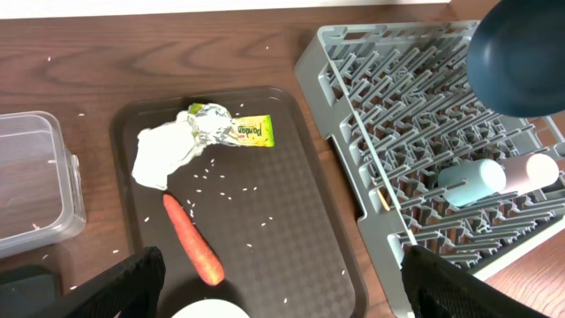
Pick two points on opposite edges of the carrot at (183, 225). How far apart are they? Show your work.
Actual size ≈ 13.6 cm
Edges: (165, 194), (218, 283)
Size in pixels = √((218 − 165)² + (283 − 194)²) = 104 px
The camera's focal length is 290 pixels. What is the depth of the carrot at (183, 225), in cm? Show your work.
Depth = focal length × actual size ÷ size in pixels = 290 × 13.6 ÷ 104 = 37.9 cm
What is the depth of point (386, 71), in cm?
62.4
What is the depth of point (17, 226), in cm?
33.8
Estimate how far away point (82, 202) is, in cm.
35.6
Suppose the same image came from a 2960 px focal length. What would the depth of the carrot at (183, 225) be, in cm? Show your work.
Depth = focal length × actual size ÷ size in pixels = 2960 × 13.6 ÷ 104 = 387.1 cm
